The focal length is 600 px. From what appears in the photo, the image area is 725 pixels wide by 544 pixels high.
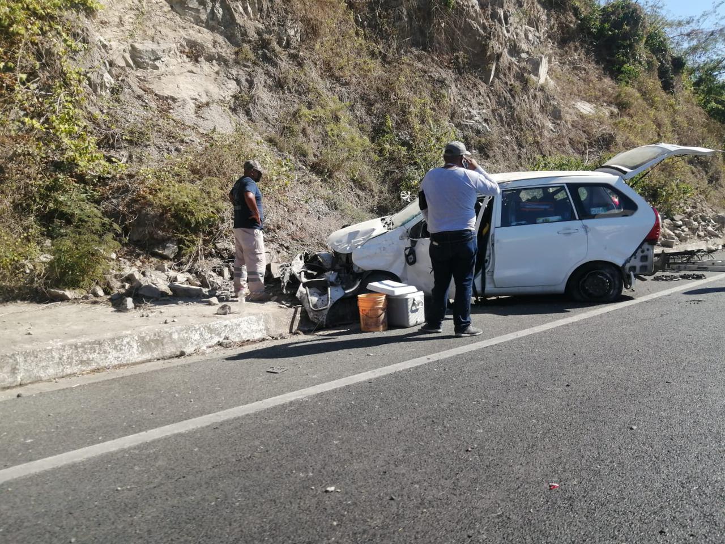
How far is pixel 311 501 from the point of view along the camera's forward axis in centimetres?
292

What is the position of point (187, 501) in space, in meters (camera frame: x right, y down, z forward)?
(-0.86, 1.13, 2.95)

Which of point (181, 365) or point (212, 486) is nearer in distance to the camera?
point (212, 486)

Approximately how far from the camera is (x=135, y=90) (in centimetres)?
1108

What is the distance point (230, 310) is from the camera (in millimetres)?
6906

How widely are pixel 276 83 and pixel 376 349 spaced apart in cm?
931

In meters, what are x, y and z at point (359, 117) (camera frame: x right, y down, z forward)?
(-0.08, -3.78, 14.61)

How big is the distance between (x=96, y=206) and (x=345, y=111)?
7.05 metres

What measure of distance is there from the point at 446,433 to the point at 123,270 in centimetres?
595

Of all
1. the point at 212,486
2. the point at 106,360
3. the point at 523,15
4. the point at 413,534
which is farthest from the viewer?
the point at 523,15

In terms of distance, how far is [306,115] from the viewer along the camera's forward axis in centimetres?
1313

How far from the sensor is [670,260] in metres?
9.72

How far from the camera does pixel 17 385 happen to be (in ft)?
16.3

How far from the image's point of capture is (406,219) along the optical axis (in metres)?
7.78

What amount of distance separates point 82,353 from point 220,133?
22.1 ft

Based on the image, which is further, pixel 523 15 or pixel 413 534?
pixel 523 15

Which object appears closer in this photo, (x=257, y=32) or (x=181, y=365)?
(x=181, y=365)

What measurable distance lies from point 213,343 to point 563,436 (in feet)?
12.7

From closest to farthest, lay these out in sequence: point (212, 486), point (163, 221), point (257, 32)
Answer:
point (212, 486), point (163, 221), point (257, 32)

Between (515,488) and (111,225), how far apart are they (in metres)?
7.39

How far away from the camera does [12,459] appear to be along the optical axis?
3.49 m

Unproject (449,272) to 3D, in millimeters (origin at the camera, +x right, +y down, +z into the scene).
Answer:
(921, 3, 6344)

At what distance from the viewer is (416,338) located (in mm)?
6332
